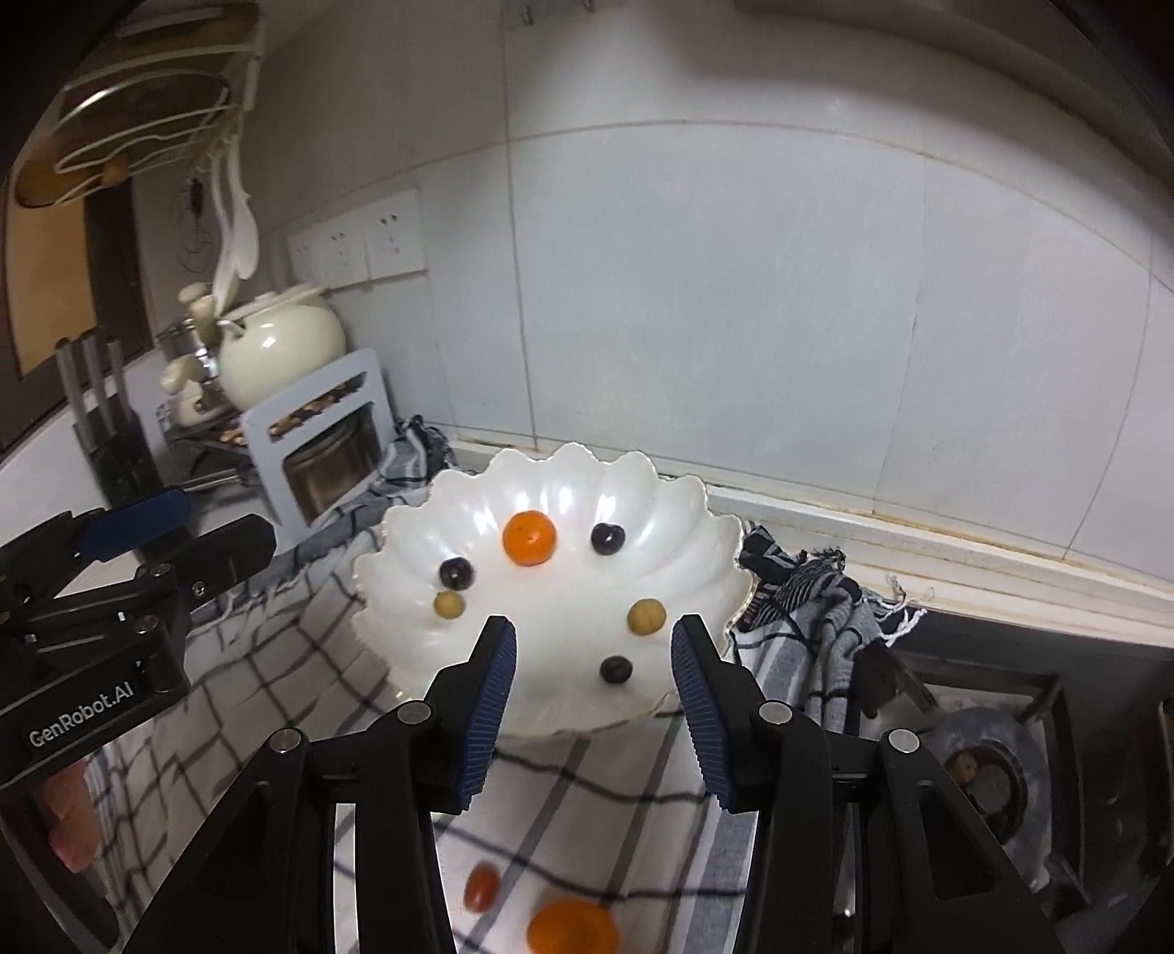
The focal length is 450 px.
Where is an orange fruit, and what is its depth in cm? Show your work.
Location: (527, 538)
Edges: (529, 511), (529, 566)
Apparent size = 566 − 511 = 55 px
True size ≈ 4.6 cm
Depth = focal length × true size ÷ apparent size = 450 × 4.6 ÷ 55 = 37.6 cm
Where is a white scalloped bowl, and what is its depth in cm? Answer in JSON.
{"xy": [569, 604], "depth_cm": 34.8}
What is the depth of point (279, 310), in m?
0.34
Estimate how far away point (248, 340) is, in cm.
33.6
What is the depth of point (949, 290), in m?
0.23
